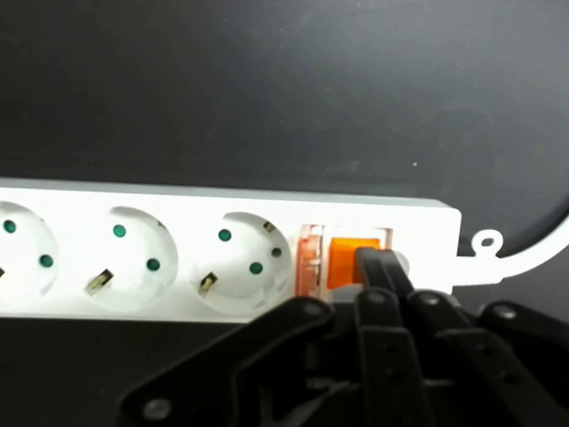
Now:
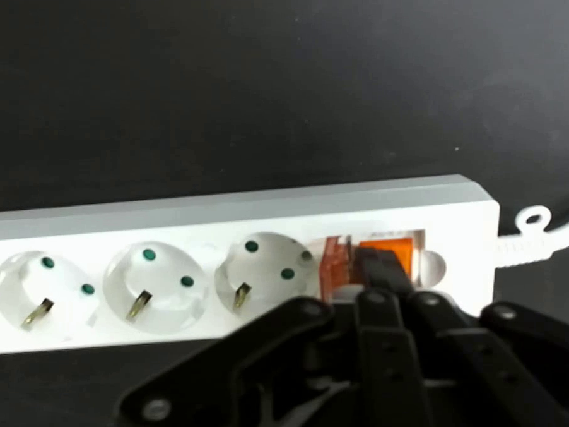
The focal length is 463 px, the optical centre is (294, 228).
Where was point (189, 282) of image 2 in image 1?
[155, 265]
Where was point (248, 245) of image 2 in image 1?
[222, 233]
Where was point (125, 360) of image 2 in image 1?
[66, 358]
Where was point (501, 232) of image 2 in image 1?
[459, 250]
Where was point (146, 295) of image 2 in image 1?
[108, 275]
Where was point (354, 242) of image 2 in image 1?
[326, 238]
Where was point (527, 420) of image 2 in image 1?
on the gripper
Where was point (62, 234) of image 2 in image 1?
[38, 188]
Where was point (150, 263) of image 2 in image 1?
[119, 240]
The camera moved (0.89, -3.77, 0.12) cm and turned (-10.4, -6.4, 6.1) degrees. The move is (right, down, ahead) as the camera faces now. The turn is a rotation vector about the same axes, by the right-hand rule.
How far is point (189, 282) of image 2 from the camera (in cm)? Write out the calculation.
Same point in image 1: (155, 265)
Lens distortion: small
Without the rotation = (155, 265) rotated by (10.4, 6.4, -6.1) degrees = (210, 192)
Disparity in y = 192 - 282 = -90 px
Pixels from centre = 192 - 228 = -36 px
Depth = (focal length × move down - pixels from centre × move ahead) / disparity = (463 × (-3.77) - (-36) × 0.12) / (-90) = (-1745.51 - (-4.32)) / (-90) = -1741.19 / (-90) = 19.3 cm
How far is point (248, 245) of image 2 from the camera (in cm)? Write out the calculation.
Same point in image 1: (222, 233)
Lens distortion: small
Without the rotation = (222, 233) rotated by (10.4, 6.4, -6.1) degrees = (270, 154)
Disparity in y = 154 - 245 = -91 px
Pixels from centre = 154 - 228 = -74 px
Depth = (focal length × move down - pixels from centre × move ahead) / disparity = (463 × (-3.77) - (-74) × 0.12) / (-91) = (-1745.51 - (-8.88)) / (-91) = -1736.63 / (-91) = 19.1 cm
